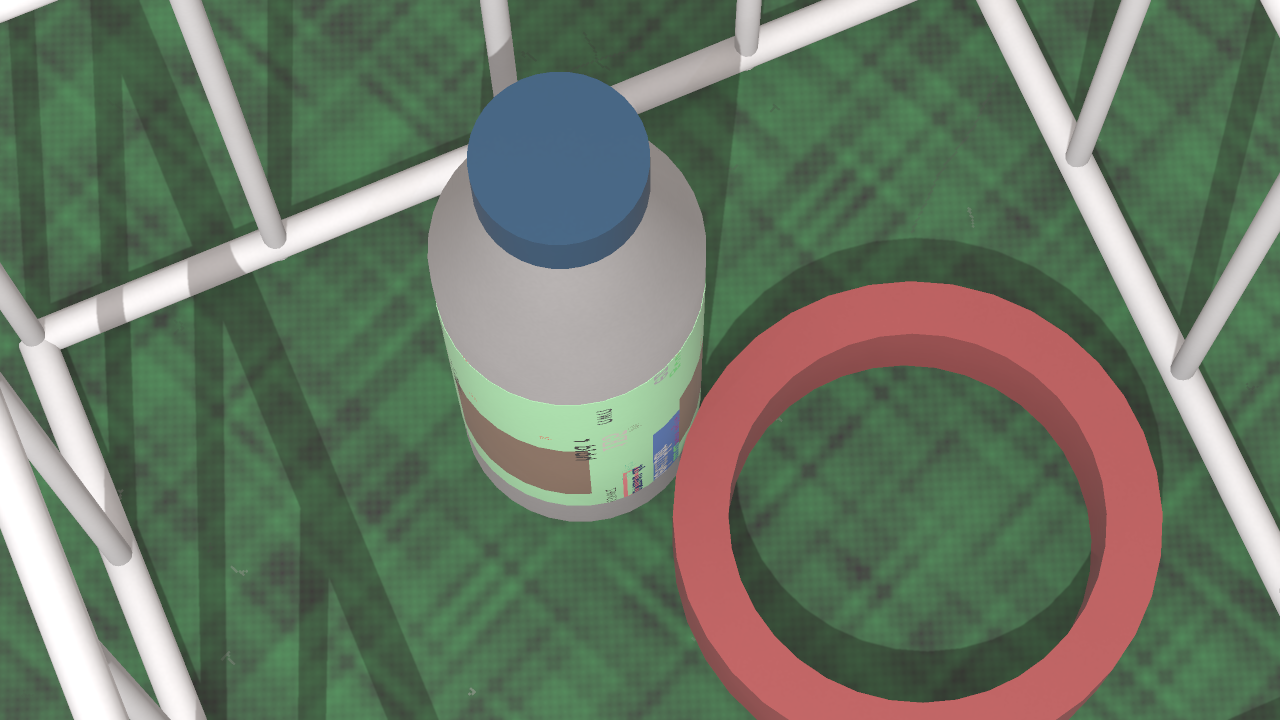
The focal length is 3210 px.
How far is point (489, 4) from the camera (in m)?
0.60
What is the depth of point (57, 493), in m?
0.60
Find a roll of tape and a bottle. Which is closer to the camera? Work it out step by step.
Roll of tape: pixel (956, 345), depth: about 65.9 cm
Bottle: pixel (571, 299), depth: about 54.4 cm
Depths: 54.4 < 65.9
Closer to the camera: bottle
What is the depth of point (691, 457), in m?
0.65
